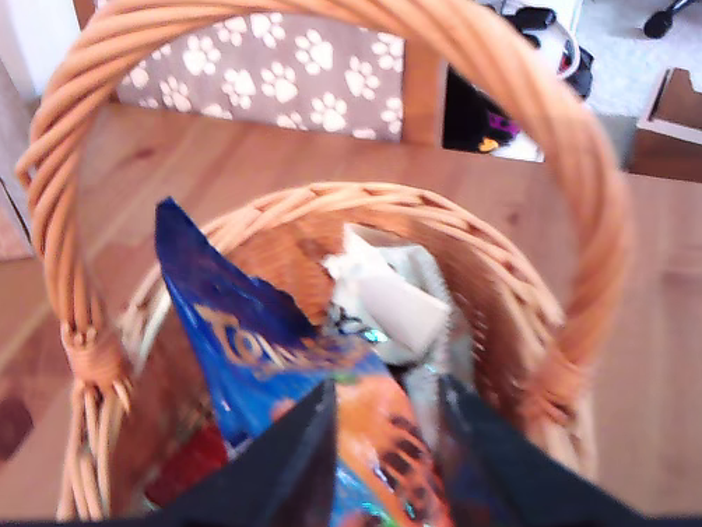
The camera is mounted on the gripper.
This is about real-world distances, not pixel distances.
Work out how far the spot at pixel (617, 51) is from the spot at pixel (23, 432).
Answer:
They're about 76.2 inches apart.
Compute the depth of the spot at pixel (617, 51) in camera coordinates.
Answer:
It's about 73.6 inches away.
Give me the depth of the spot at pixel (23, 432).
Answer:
I'd say 14.2 inches.
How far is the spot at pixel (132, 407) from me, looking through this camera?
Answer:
Around 9.5 inches.
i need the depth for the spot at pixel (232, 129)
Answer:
It's roughly 21.7 inches from the lens.
